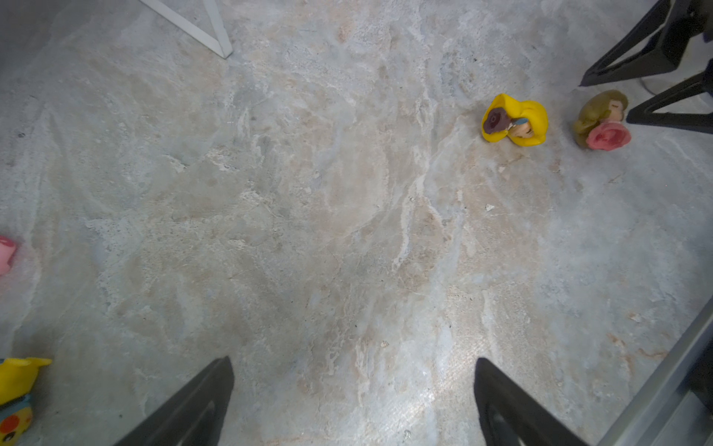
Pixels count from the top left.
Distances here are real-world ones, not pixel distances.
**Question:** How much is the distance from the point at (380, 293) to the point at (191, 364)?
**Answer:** Around 153 mm.

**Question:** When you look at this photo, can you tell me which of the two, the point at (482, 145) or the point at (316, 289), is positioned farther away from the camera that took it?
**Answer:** The point at (482, 145).

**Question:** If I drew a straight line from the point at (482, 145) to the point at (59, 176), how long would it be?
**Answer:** Around 393 mm.

